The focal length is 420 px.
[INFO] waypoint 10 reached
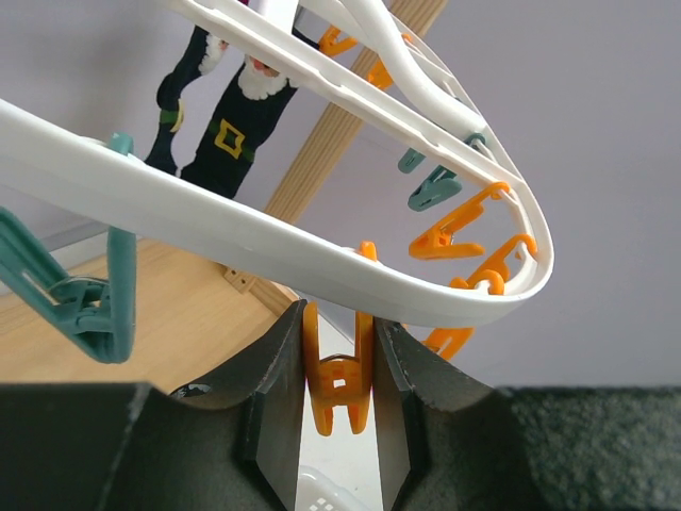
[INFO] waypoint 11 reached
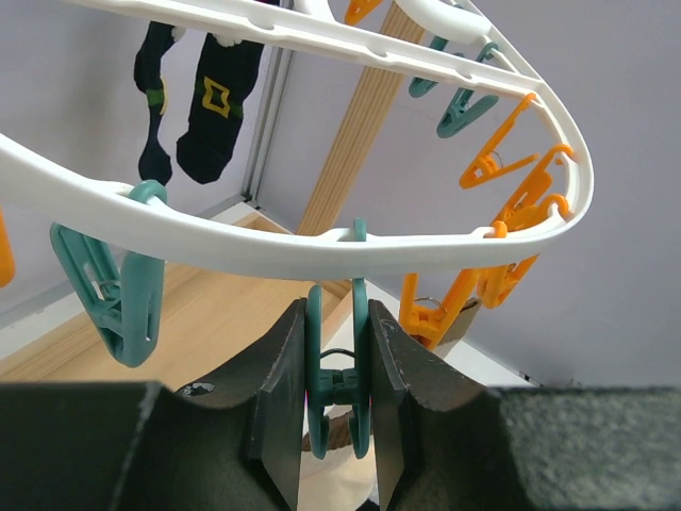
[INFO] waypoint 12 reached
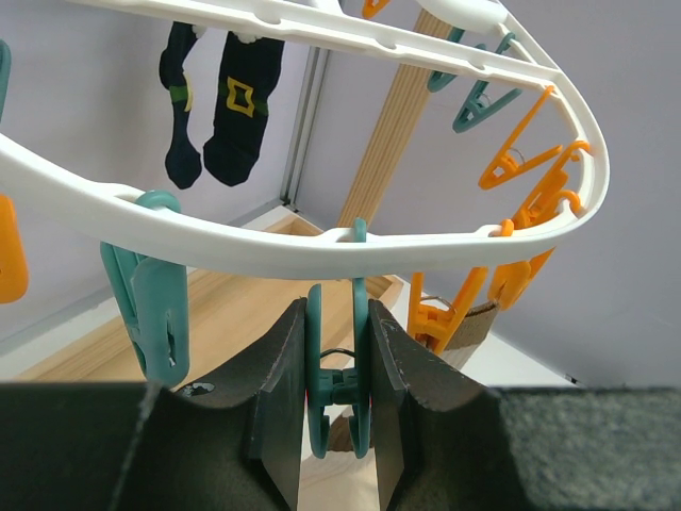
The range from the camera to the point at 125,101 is 477 mm.
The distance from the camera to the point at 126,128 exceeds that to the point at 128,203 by 395 mm.
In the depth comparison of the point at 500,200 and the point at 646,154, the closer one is the point at 646,154.
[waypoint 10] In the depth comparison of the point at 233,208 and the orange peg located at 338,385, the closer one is the point at 233,208.
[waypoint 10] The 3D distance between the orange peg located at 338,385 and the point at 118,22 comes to 465 mm.
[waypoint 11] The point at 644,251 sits 606 mm from the camera.
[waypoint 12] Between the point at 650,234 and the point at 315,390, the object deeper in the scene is the point at 650,234.
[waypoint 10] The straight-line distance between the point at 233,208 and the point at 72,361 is 481 mm.
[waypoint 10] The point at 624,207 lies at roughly 546 mm from the camera.
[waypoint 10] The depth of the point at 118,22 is 422 mm.
